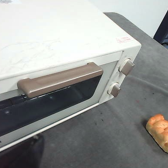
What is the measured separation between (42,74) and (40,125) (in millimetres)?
143

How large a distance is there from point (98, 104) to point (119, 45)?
0.689 feet

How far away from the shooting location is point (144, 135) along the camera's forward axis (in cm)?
50.4

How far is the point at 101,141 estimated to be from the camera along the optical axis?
1.493ft

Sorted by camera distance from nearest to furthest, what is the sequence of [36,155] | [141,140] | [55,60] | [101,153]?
1. [36,155]
2. [55,60]
3. [101,153]
4. [141,140]

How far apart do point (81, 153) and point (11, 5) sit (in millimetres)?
319

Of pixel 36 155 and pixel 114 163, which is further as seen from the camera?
pixel 114 163

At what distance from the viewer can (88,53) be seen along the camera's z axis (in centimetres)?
33.4

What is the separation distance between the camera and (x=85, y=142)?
442mm

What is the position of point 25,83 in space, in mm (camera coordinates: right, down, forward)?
(-75, 0, 265)

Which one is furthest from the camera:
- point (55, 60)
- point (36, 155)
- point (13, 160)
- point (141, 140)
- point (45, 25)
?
point (141, 140)

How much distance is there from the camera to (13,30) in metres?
0.32

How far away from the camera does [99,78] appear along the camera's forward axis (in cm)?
41.6

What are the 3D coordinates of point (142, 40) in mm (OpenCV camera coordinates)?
(290, -217, 954)

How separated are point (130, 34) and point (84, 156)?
715 mm

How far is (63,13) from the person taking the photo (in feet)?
1.37

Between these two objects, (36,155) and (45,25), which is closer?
(36,155)

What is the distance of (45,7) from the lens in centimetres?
41.1

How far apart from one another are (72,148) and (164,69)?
0.56m

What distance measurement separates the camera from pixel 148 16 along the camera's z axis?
1.46m

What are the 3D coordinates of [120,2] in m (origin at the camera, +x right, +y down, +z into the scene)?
(0.214, -0.478, 1.147)

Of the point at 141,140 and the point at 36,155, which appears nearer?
the point at 36,155

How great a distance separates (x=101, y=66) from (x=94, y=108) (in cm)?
18.1
